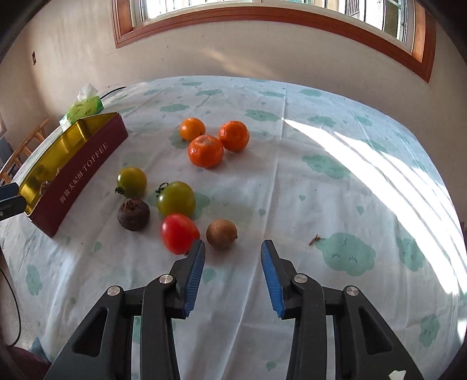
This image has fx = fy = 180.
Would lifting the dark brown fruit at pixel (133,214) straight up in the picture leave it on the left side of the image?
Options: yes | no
yes
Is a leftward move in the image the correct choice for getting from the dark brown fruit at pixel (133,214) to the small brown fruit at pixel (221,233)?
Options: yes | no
no
